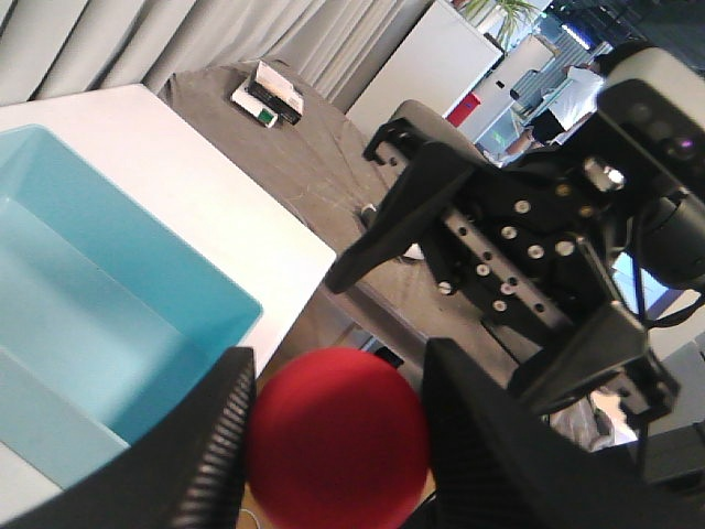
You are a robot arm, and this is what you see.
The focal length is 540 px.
distance camera to pixel (359, 433)	0.103 m.
Euclidean distance pixel (359, 433) to pixel (585, 390)	0.135 m.
pixel (585, 390) range from camera	0.205 m.
